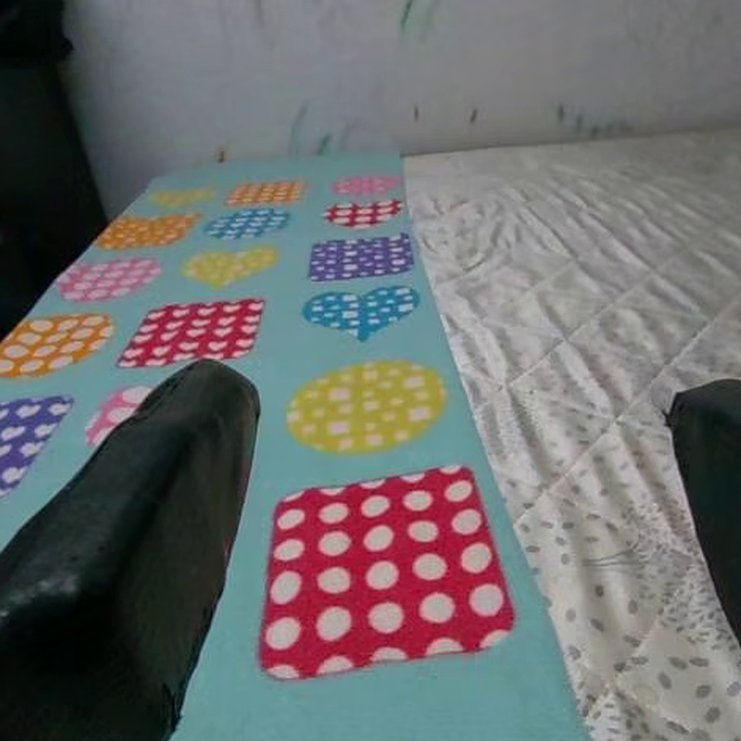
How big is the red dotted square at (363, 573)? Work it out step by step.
Real size ≈ 13.3 cm
Edges: (268, 589), (496, 553)
Size in the image = sqrt((496 - 268)^2 + (589 - 553)^2) = 231 px
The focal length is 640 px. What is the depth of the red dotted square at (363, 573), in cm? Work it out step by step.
Depth = focal length * real size / size in the image = 640 * 13.3 / 231 = 36.8 cm
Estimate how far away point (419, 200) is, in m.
1.021
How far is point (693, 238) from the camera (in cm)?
78.7
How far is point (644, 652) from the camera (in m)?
0.318
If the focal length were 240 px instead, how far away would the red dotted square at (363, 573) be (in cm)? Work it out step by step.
Depth = focal length * real size / size in the image = 240 * 13.3 / 231 = 13.8 cm
